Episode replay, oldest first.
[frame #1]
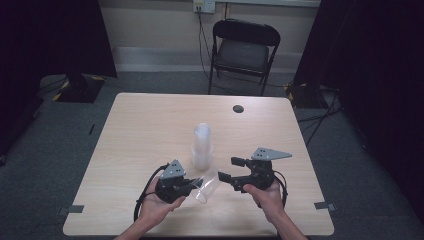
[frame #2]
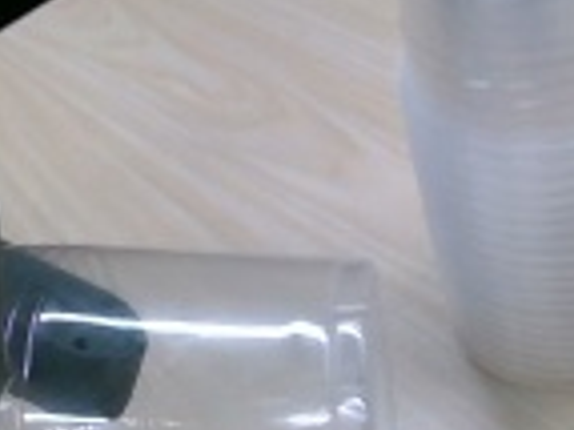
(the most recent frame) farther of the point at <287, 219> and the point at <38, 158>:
the point at <38, 158>
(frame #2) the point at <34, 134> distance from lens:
44 cm
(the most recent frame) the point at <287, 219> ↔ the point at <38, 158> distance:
15 cm
